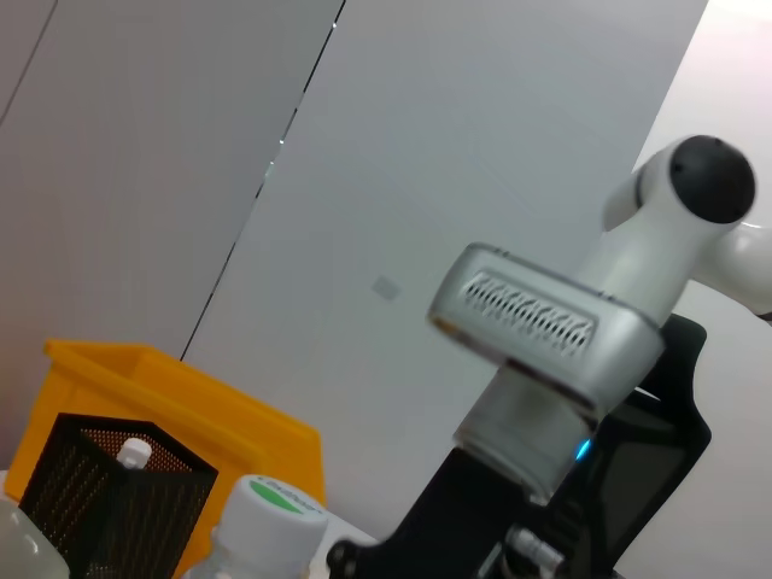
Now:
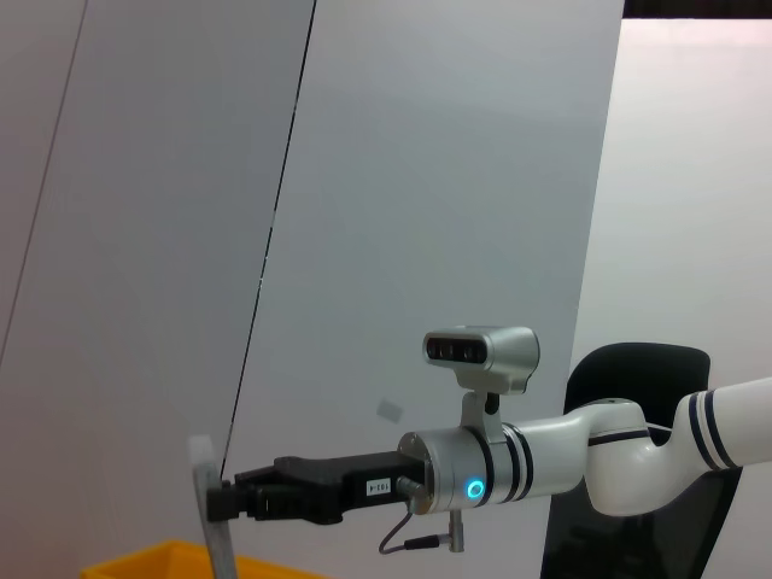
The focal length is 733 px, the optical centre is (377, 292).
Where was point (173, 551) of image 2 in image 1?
[142, 355]
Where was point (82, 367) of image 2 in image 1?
[90, 145]
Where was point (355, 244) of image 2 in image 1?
[394, 111]
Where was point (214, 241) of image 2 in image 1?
[251, 64]
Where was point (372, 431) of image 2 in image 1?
[363, 303]
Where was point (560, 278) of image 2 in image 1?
[594, 196]
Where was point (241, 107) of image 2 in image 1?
out of view
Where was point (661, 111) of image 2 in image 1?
[731, 81]
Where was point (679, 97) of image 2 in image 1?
[753, 71]
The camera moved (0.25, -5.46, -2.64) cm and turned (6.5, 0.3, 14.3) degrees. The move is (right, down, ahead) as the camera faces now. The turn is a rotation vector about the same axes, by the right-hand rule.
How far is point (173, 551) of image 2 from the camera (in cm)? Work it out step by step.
Same point in image 1: (142, 355)
Lens distortion: small
Corrected for the turn = (142, 355) rotated by (-6.5, -0.3, -14.3) degrees = (167, 498)
Parallax in y = 498 - 551 = -53 px
Pixels from centre = 498 - 292 = 206 px
Depth = (focal length * move down - pixels from centre * move ahead) / parallax = (733 * (-5.46) - 206 * (-2.64)) / (-53) = (-4002.18 - (-543.84)) / (-53) = -3458.34 / (-53) = 65.3 cm
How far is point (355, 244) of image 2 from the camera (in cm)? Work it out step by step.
Same point in image 1: (394, 111)
Lens distortion: small
Corrected for the turn = (394, 111) rotated by (-6.5, -0.3, -14.3) degrees = (356, 198)
Parallax in y = 198 - 244 = -46 px
Pixels from centre = 198 - 292 = -94 px
Depth = (focal length * move down - pixels from centre * move ahead) / parallax = (733 * (-5.46) - (-94) * (-2.64)) / (-46) = (-4002.18 - 248.16) / (-46) = -4250.34 / (-46) = 92.4 cm
